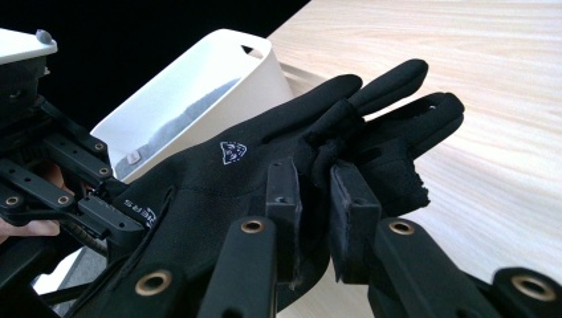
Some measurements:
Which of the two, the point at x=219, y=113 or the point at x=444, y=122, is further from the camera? point at x=219, y=113
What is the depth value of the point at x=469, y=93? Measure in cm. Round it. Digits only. 30
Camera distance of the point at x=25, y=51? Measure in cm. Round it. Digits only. 16
